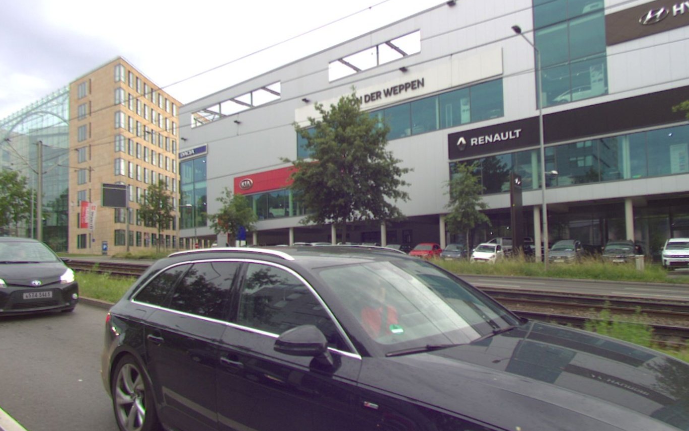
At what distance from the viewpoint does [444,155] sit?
40181 millimetres

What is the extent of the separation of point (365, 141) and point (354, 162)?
12.1 feet

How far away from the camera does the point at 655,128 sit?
3026cm

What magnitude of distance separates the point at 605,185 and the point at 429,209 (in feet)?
44.1

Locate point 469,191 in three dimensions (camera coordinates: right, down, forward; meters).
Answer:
(7.01, -1.28, 27.69)

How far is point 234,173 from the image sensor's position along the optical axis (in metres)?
58.9

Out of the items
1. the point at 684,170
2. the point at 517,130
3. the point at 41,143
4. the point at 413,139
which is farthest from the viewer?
the point at 413,139

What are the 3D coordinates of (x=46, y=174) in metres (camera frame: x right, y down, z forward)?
(-17.98, -2.39, 31.32)

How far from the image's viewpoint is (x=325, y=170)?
109 ft

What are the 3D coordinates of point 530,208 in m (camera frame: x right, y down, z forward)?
(15.97, -0.58, 42.27)

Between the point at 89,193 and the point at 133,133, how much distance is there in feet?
38.0

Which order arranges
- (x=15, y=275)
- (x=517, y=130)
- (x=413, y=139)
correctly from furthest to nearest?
(x=413, y=139), (x=517, y=130), (x=15, y=275)

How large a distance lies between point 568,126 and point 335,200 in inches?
660

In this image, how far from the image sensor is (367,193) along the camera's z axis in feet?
106

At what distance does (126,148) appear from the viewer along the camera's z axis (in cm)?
7787

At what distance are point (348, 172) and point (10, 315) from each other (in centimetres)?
2966

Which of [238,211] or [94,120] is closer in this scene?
[238,211]

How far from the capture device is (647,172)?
30.3 meters

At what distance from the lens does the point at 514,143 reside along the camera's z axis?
119 feet

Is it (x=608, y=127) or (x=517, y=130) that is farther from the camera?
(x=517, y=130)

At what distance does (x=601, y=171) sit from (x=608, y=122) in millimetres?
3069

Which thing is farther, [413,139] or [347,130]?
[413,139]

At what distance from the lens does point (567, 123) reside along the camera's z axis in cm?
3368
